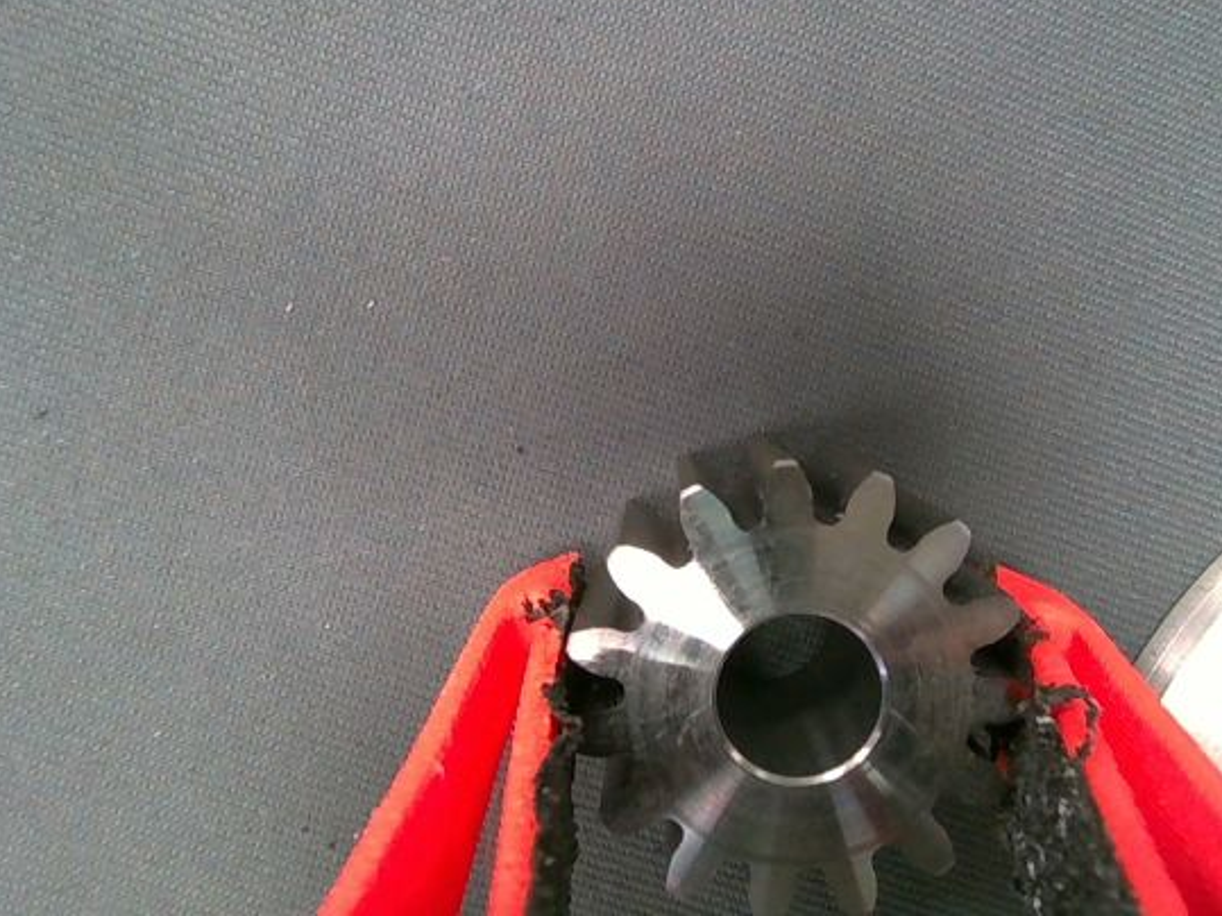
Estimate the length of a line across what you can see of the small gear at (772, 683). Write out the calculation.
Real size ≈ 3.6 cm
Opposite edges: (572, 635), (971, 731)
Size in the image = √((971 − 572)² + (731 − 635)²) = 410 px
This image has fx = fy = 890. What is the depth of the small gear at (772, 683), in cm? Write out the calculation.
Distance = focal length × real size ÷ size in the image = 890 × 3.6 ÷ 410 = 7.8 cm
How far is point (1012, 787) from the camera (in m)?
0.076
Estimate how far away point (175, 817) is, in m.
0.099
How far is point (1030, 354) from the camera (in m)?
0.101
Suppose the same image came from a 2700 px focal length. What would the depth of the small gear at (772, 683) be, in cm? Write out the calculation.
Distance = focal length × real size ÷ size in the image = 2700 × 3.6 ÷ 410 = 23.7 cm
